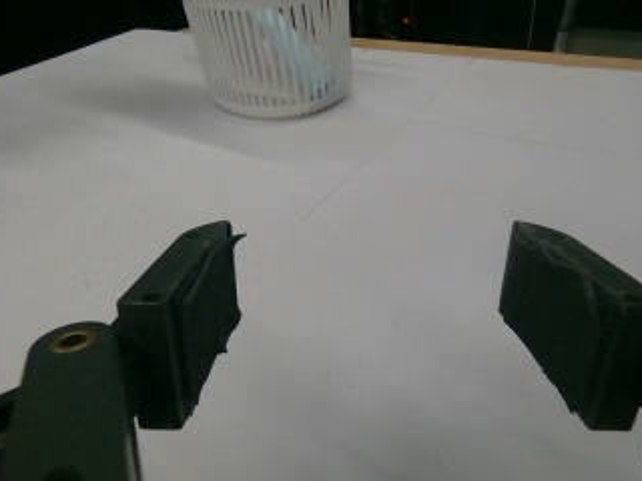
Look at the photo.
Q1. Does the spot at 430,93 fall at a range of less than 700 millimeters from the camera? (yes/no)
A1. Yes.

Q2. Relative to the camera, is the spot at 25,145 nearer than the spot at 560,207? (yes/no)
A2. No.

Q3. Could you tell me how far apart the spot at 614,373 and the spot at 560,207 really are?
A3. 172 millimeters.

Q4. How far off is the spot at 460,343 from whoever took this picture?
A4. 165 millimeters.

Q5. Give the depth of the spot at 466,303 relative to the camera.
A5. 180 millimeters.

Q6. what depth is the spot at 87,101 at
A6. 422 millimeters.

Q7. Tell me how far into the scene the spot at 614,373 sits, measured from the camera.
A7. 70 millimeters.

Q8. how far the spot at 87,101 from the spot at 460,343
A8. 415 millimeters.

